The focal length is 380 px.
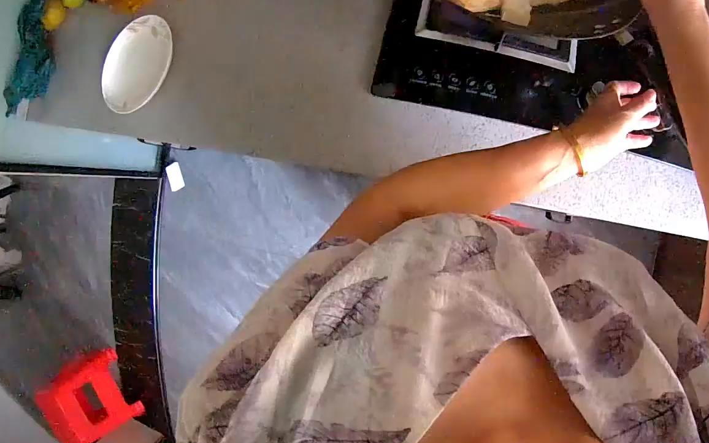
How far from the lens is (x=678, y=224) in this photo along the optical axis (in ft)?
1.471

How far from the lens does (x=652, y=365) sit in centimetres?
14.9

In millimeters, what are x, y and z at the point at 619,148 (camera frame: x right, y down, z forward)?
(288, -80, 337)

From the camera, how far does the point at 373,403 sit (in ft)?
0.556

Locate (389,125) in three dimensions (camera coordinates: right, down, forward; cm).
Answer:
(4.6, -13.1, 50.7)

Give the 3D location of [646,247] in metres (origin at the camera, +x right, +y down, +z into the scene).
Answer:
(1.121, 0.119, 1.153)

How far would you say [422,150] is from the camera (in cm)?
49.5

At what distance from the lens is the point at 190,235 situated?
1447mm

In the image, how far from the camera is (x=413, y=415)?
0.158 metres

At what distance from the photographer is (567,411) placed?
14.7cm

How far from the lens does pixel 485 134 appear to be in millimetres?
485

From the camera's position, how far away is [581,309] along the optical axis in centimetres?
20.5

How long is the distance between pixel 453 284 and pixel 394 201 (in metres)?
0.132

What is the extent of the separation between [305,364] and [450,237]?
13.7 cm

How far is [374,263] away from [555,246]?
0.475 feet

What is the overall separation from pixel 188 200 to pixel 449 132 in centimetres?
125.9
